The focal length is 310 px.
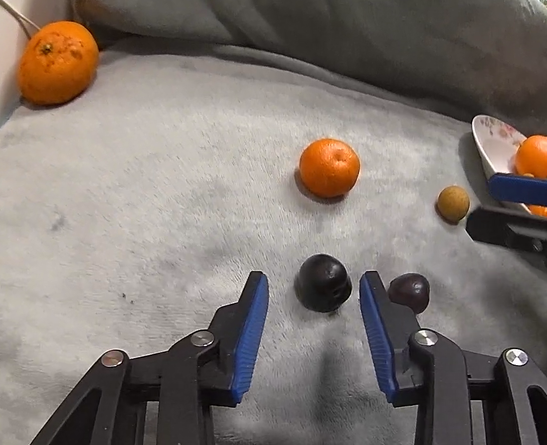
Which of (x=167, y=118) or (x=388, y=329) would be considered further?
(x=167, y=118)

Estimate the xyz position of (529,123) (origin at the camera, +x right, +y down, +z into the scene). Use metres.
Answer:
(0.361, -0.137, 0.310)

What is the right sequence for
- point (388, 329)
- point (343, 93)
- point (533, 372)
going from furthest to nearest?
1. point (343, 93)
2. point (388, 329)
3. point (533, 372)

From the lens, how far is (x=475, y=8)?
19.3 cm

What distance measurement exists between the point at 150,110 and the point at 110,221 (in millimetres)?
98

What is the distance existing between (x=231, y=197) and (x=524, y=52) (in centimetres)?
35.1

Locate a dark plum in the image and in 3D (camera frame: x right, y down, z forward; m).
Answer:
[323, 282], at (0.022, 0.028, 0.138)

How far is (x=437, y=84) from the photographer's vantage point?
0.908ft

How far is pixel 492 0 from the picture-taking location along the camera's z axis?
0.182 metres

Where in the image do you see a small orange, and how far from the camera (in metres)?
[329,168], 0.174 metres

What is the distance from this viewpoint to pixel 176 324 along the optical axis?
0.127m

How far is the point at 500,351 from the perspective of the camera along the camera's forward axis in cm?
14.2

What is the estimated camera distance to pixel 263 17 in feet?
0.782

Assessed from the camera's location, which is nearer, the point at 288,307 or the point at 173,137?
the point at 288,307

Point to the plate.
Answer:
(486, 148)

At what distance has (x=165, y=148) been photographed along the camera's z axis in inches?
7.31

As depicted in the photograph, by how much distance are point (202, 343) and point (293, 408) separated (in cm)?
6.2

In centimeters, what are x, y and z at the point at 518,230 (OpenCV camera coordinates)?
(10.9, 0.6, 10.7)

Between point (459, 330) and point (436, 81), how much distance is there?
0.259m

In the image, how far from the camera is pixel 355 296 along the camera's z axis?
0.509 ft
